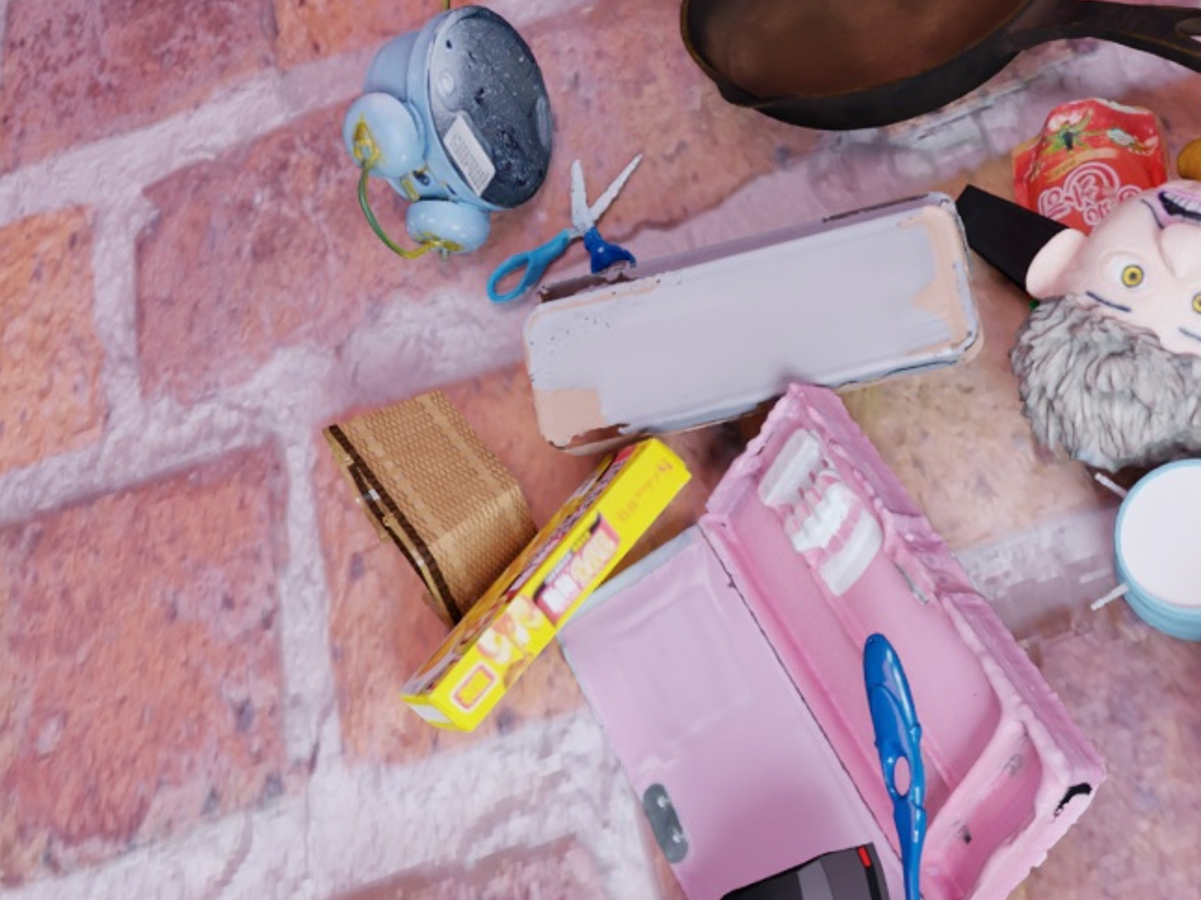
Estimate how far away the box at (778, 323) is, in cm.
82.1
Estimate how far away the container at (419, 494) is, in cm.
82.8
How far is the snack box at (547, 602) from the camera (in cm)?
77.2
